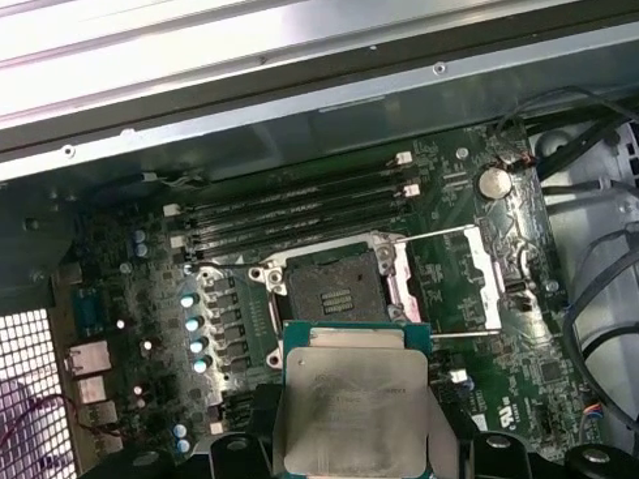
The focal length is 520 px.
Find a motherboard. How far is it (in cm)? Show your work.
Position in the image: (420, 230)
Opposite edges: (79, 369), (561, 285)
Apparent size = √((561 - 79)² + (369 - 285)²) = 489 px
True size ≈ 29.6 cm
Depth = focal length · true size / apparent size = 520 · 29.6 / 489 = 31.5 cm
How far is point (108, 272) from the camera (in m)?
0.332
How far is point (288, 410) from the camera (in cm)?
15.6
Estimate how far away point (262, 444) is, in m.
0.111
